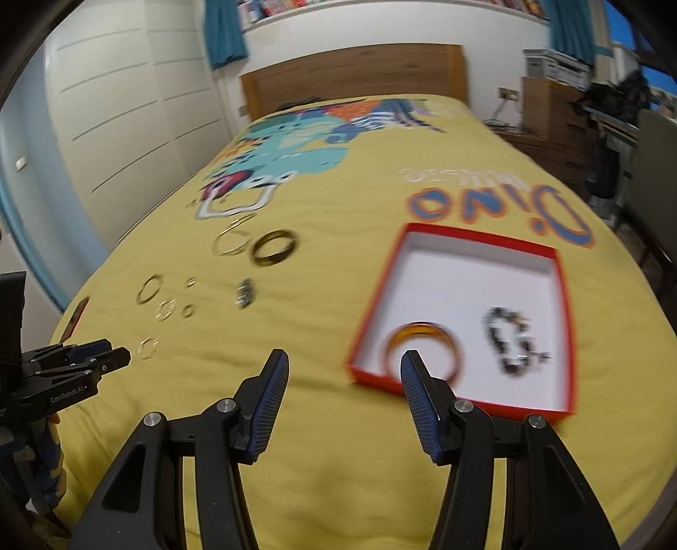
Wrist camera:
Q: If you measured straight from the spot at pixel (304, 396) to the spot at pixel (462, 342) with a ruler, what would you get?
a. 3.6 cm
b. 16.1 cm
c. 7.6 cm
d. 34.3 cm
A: b. 16.1 cm
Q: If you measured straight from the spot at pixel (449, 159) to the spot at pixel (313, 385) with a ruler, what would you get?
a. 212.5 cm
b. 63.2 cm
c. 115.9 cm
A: b. 63.2 cm
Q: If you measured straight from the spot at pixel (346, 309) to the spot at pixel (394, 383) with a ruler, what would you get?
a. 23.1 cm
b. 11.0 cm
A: b. 11.0 cm
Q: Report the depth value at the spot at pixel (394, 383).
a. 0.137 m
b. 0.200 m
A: b. 0.200 m
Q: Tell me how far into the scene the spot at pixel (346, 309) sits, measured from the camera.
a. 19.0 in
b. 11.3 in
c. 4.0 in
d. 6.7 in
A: b. 11.3 in
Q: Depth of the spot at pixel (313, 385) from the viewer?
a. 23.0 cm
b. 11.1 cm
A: a. 23.0 cm
